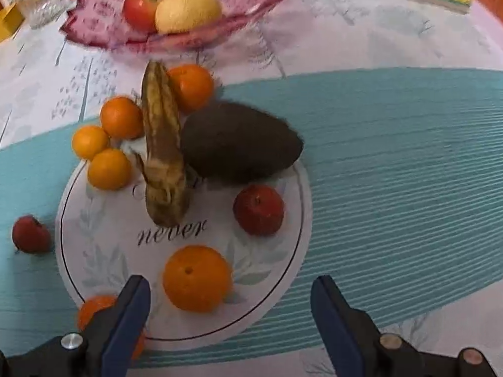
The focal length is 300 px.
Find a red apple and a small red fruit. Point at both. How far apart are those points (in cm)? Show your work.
Red apple: at (258, 209), depth ~ 18.5 cm
Small red fruit: at (31, 236), depth ~ 19.8 cm
Gap in the image plane ~ 17.2 cm
Depth gap = 19.8 - 18.5 = 1.3 cm
Distance = sqrt(gap in the image plane**2 + depth gap**2) = sqrt(17.2**2 + 1.3**2) = 17.2 cm
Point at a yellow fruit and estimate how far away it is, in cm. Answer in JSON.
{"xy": [183, 11], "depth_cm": 25.3}
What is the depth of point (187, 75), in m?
0.24
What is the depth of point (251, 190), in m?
0.19
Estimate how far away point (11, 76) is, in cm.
35.7
